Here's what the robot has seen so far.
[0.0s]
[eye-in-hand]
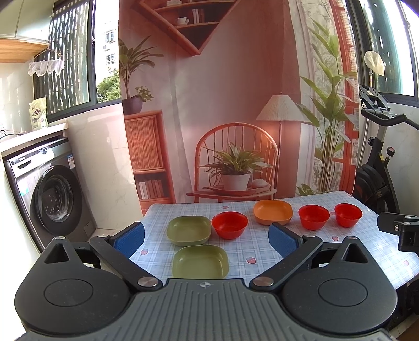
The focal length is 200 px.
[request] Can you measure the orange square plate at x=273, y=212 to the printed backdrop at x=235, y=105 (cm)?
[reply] It comes to 48.8 centimeters.
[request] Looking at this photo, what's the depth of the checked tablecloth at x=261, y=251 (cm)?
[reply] The camera is 53.3 centimeters from the checked tablecloth at x=261, y=251.
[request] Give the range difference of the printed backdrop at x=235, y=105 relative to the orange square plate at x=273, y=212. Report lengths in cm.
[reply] Approximately 11.9 centimeters.
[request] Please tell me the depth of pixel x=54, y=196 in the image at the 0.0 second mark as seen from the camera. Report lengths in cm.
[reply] About 112.1 centimeters.
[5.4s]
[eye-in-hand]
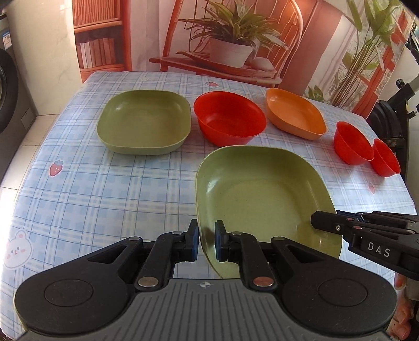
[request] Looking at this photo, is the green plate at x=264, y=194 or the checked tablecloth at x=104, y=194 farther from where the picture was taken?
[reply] The checked tablecloth is deeper.
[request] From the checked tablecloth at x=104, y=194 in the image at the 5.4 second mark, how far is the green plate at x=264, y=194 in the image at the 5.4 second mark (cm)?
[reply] Around 19.6 centimeters, point to point.
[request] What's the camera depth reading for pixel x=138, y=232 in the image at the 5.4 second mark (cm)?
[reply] I'd say 21.4 centimeters.
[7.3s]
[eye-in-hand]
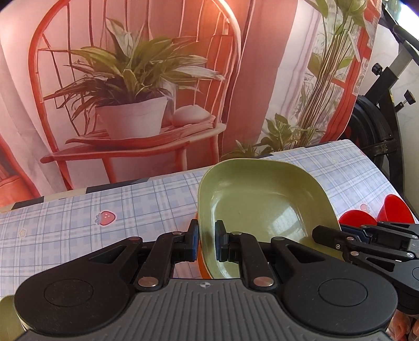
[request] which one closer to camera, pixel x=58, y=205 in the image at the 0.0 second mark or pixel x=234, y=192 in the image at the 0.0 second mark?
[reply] Pixel x=234, y=192 in the image at the 0.0 second mark is nearer the lens.
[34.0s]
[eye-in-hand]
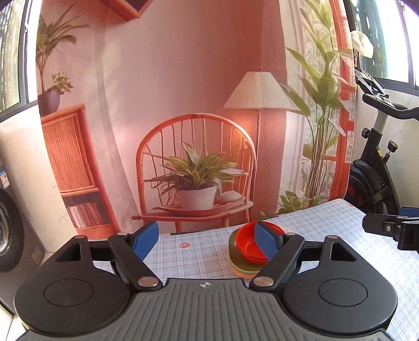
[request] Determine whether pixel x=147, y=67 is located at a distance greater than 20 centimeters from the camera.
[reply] Yes
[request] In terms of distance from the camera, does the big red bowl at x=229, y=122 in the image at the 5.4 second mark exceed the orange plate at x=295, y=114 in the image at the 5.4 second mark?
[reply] No
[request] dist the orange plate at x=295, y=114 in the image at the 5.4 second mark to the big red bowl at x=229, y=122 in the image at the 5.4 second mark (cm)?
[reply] Best guess: 18.7 centimeters.
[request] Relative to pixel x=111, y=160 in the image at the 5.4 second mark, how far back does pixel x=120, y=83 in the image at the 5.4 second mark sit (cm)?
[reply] My estimate is 12.2 centimeters.
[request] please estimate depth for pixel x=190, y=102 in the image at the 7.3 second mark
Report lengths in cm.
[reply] About 38.6 centimeters.
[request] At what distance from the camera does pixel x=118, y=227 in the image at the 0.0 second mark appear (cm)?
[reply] Maybe 151.1 centimeters.
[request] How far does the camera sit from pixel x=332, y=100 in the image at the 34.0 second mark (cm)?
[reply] Its depth is about 61.1 centimeters.
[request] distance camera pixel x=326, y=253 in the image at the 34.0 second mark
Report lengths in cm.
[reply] The camera is 7.1 centimeters from pixel x=326, y=253 in the image at the 34.0 second mark.
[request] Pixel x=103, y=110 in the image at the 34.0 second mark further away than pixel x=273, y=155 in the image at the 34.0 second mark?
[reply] No
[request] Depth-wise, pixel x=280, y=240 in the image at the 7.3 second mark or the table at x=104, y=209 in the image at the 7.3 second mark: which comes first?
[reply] Pixel x=280, y=240 in the image at the 7.3 second mark is closer.
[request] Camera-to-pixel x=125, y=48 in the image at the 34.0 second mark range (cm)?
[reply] About 44.7 centimeters from the camera.
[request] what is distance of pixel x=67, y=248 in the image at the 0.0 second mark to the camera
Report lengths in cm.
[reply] I'd say 7.3 centimeters.
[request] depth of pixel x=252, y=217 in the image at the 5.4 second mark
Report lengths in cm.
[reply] It's about 17.4 centimeters away.
